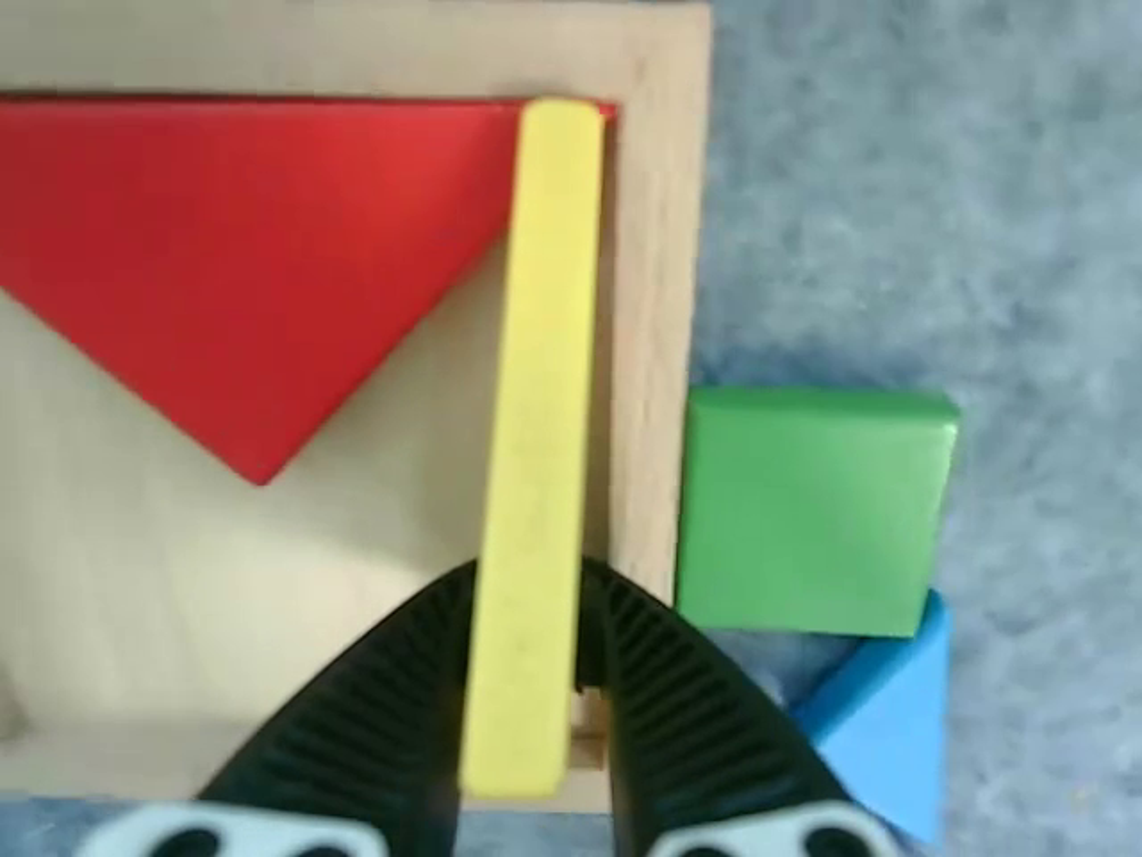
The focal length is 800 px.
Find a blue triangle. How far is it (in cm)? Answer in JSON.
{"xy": [875, 718], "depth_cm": 12.1}
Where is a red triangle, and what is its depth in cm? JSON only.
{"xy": [236, 254], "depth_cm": 9.6}
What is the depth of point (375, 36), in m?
0.087
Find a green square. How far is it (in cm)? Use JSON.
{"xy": [810, 486], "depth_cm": 10.6}
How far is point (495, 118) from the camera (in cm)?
8.9
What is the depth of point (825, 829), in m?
0.075
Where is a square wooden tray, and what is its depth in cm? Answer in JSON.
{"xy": [175, 593], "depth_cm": 12.5}
